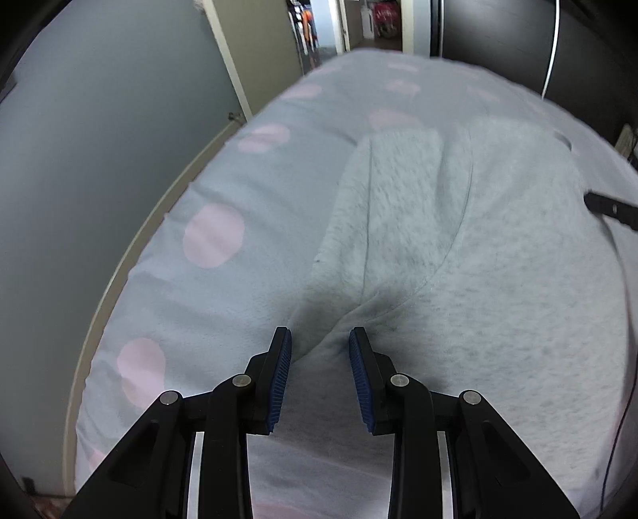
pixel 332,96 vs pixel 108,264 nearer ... pixel 332,96
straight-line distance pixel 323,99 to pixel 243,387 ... 0.431 m
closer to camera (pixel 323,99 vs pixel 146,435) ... pixel 146,435
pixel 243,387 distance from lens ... 0.071 m
